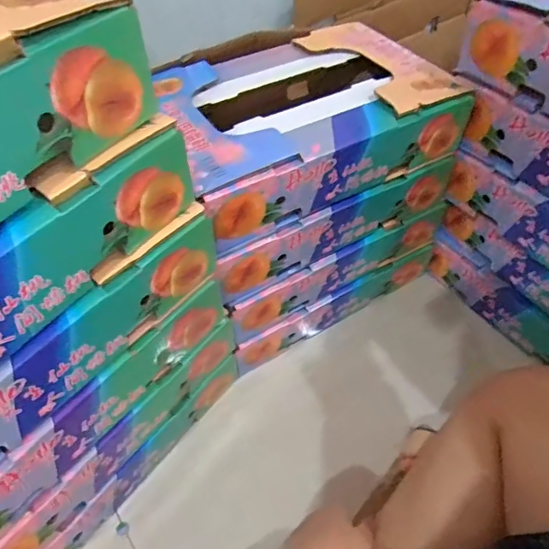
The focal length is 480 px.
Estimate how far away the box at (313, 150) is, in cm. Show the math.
Opposite edges: (200, 200), (468, 84)
True size ≈ 40.1 cm
Size in the image = sqrt((468 - 200)^2 + (200 - 84)^2) = 292 px
Distance from the camera = focal length * true size / size in the image = 480 * 40.1 / 292 = 65.9 cm
